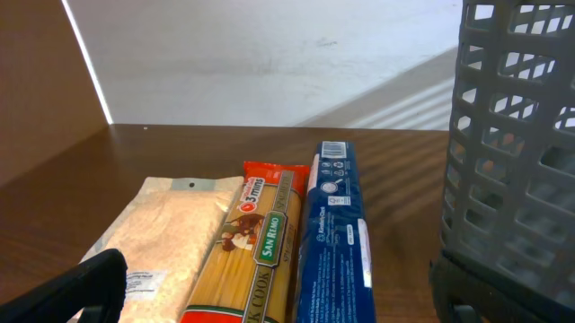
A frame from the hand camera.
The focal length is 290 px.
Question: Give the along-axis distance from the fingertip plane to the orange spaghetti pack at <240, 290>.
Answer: About 10.8 centimetres

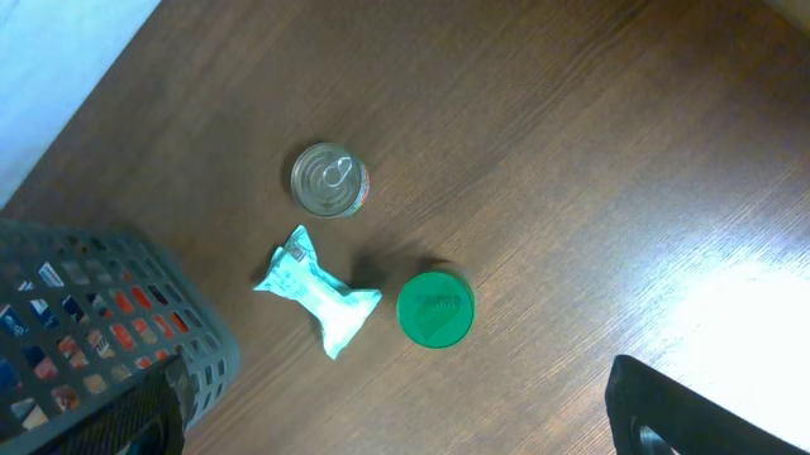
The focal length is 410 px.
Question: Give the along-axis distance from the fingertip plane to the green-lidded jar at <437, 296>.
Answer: About 21.8 centimetres

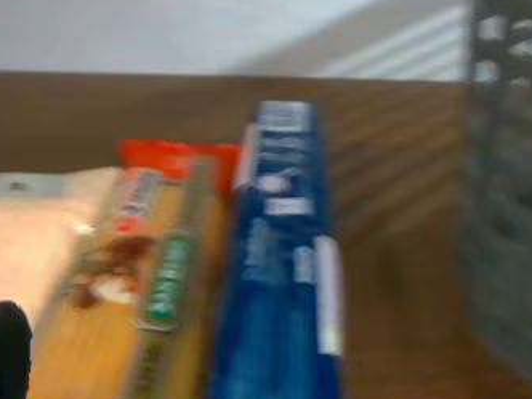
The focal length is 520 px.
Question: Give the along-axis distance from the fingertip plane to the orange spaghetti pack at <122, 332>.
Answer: About 12.6 centimetres

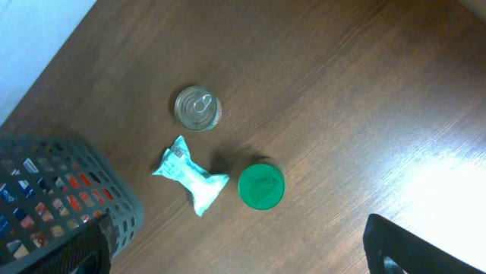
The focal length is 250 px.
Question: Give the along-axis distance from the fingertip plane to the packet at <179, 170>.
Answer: About 28.1 centimetres

